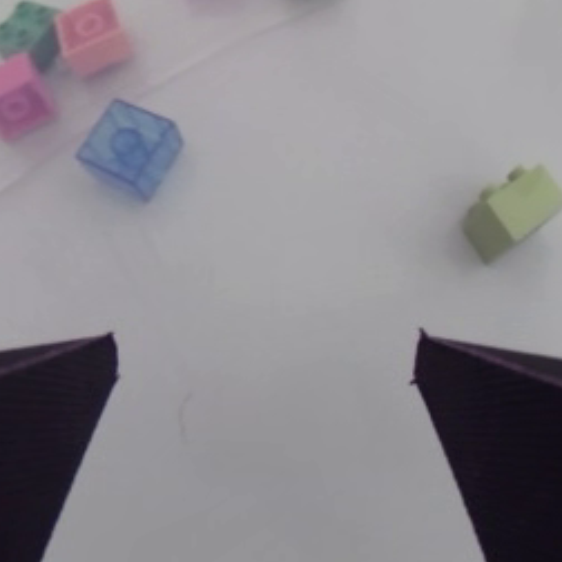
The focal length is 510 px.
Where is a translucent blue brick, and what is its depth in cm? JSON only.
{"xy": [130, 152], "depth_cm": 19.8}
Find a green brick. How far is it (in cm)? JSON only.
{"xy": [516, 208], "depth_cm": 17.0}
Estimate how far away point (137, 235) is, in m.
0.208
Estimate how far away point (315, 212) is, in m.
0.207
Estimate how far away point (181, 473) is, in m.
0.173
